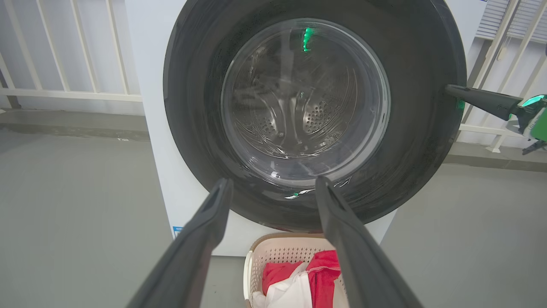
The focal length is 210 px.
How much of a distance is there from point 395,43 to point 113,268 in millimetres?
800

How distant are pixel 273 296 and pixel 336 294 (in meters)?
0.192

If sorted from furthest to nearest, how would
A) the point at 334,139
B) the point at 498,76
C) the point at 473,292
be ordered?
the point at 498,76, the point at 473,292, the point at 334,139

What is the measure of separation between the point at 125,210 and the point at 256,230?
1.563ft

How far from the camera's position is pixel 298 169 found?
468 millimetres

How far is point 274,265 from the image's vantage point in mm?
551

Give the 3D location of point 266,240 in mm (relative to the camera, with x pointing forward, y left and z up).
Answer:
(539, 20, -199)

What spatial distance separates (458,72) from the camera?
1.010 feet

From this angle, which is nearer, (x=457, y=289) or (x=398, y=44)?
(x=398, y=44)

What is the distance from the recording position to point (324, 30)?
1.072 feet

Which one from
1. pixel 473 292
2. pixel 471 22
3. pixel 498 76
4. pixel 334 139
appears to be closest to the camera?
pixel 471 22

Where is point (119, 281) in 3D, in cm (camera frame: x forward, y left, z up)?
(50.4, 38.8, -29.5)

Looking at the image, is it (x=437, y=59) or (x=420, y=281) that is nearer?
(x=437, y=59)

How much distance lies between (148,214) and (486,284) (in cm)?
120.1

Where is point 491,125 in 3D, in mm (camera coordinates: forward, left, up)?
(1268, -1395, 246)

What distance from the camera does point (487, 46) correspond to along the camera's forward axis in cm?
110.4

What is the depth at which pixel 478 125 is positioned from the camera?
1286mm

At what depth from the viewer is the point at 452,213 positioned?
1.018 metres

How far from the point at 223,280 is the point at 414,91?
2.021 feet

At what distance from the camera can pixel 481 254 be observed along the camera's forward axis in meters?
0.809

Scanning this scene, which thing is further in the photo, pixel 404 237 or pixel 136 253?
pixel 404 237

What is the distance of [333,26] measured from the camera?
1.054 ft

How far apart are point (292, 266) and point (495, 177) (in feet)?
5.534
